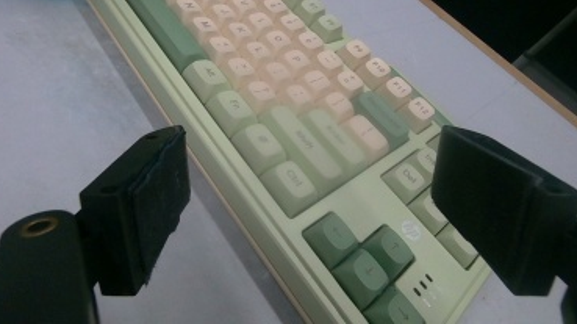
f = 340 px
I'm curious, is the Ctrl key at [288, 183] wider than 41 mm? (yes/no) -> no
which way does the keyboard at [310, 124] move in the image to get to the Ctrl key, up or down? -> down
